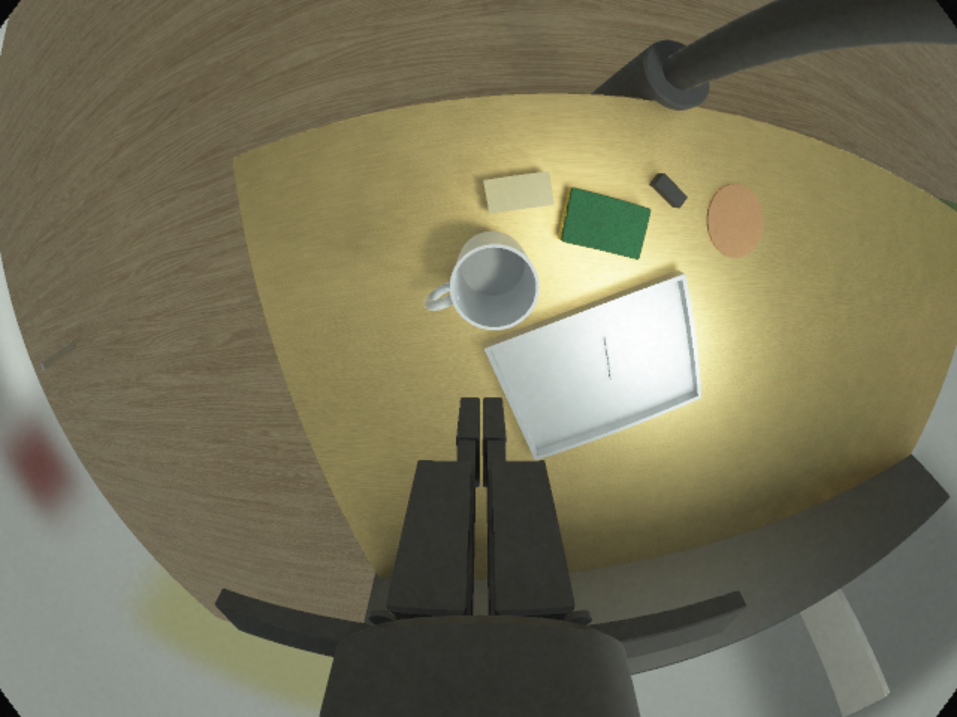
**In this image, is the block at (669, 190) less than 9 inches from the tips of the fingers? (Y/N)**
N

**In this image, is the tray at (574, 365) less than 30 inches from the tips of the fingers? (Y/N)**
Y

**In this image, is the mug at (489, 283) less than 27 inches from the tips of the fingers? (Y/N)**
Y

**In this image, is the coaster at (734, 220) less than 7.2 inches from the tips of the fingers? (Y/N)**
N

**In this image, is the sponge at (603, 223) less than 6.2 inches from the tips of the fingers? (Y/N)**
N

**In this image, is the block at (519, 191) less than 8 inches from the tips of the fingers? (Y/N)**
N

